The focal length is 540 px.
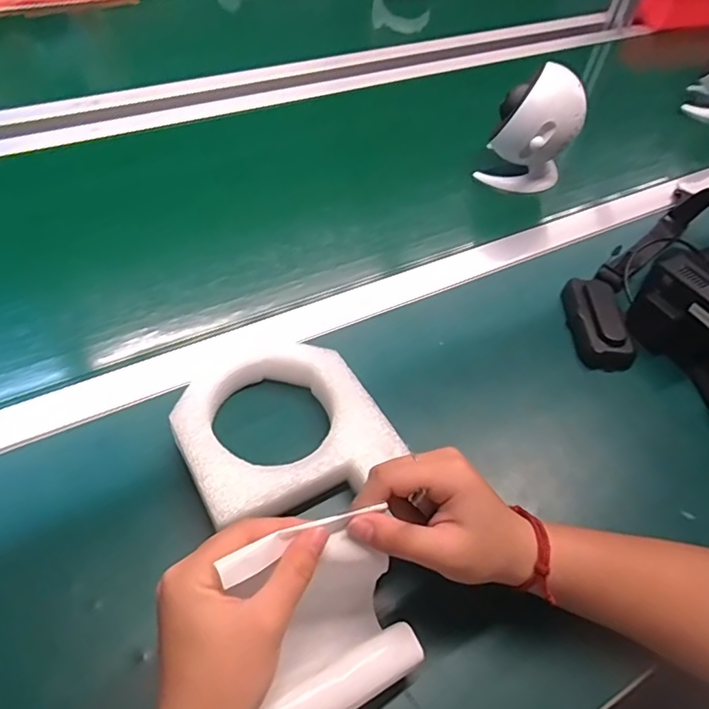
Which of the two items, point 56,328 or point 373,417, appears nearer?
point 373,417

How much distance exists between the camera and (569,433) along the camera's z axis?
475mm

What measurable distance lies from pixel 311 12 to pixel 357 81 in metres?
0.463

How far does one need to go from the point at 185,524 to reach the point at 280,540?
0.115 m

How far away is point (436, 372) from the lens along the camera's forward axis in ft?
1.649

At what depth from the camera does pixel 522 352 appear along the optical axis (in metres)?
0.518

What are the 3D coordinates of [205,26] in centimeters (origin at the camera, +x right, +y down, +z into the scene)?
(-35.3, -77.4, 124.2)

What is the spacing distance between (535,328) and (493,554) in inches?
11.00

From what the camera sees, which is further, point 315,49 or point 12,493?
point 315,49

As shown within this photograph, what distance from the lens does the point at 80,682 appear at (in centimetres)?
33.3

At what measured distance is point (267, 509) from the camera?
1.184ft

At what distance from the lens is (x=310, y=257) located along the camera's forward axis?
1.899ft

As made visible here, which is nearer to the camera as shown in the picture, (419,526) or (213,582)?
(213,582)

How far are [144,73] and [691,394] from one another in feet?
4.158

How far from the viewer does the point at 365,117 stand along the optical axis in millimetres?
1023

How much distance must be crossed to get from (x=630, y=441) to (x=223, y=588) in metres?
0.371

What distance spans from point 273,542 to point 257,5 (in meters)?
1.362

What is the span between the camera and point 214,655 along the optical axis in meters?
0.254

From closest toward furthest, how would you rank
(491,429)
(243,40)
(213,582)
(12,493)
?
(213,582)
(12,493)
(491,429)
(243,40)

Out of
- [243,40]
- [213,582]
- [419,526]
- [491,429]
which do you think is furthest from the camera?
[243,40]

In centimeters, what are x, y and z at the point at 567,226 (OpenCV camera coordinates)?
(31.8, -19.3, 82.5)

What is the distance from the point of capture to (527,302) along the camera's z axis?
549 millimetres

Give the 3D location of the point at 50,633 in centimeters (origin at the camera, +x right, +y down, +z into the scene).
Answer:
(-19.5, 17.9, 33.6)
